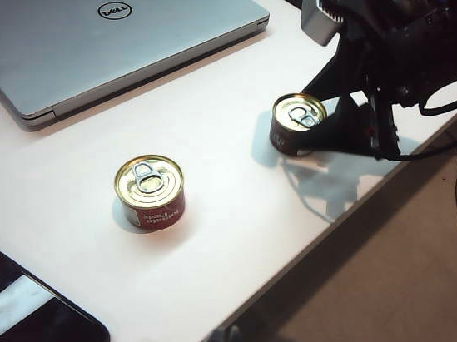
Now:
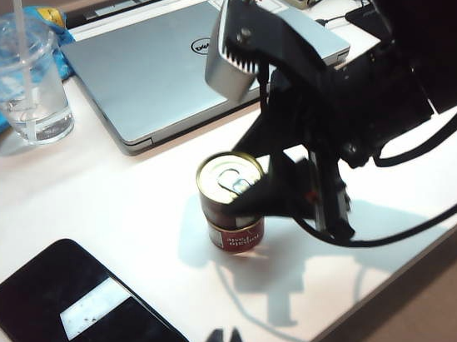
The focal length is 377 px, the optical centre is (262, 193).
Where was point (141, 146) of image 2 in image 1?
[42, 120]
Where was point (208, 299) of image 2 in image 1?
[126, 280]
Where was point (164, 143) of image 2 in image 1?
[70, 117]
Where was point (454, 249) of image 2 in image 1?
[379, 216]
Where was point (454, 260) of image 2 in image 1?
[380, 227]
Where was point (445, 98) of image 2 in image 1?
moved
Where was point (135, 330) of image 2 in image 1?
[43, 320]
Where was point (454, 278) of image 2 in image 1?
[380, 243]
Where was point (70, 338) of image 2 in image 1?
out of view
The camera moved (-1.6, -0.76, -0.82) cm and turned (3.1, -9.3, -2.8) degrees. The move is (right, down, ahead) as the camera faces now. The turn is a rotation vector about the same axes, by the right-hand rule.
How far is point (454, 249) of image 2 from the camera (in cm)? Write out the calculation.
Match in image 1: (379, 216)
Lens distortion: small
Corrected for the turn = (379, 216) rotated by (-3.1, 9.3, 2.8) degrees = (449, 247)
Disparity in x = 449 − 454 = -5 px, too small to triangulate
Depth by eye ≈ 120.2 cm
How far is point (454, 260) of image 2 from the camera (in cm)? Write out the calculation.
Match in image 1: (380, 227)
Lens distortion: small
Corrected for the turn = (380, 227) rotated by (-3.1, 9.3, 2.8) degrees = (450, 258)
Disparity in x = 450 − 454 = -4 px, too small to triangulate
Depth by eye ≈ 117.6 cm
